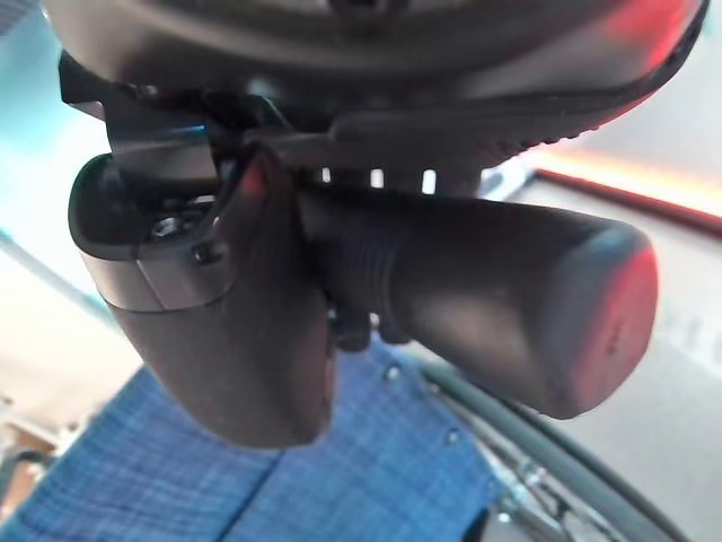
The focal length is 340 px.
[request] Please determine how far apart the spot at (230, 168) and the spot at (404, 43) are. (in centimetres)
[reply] 3.5
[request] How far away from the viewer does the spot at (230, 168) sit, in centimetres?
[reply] 6.1
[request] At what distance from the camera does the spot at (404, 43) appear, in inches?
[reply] 1.8
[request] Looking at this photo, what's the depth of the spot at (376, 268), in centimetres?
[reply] 7.5
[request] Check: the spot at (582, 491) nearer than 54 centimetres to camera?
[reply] Yes
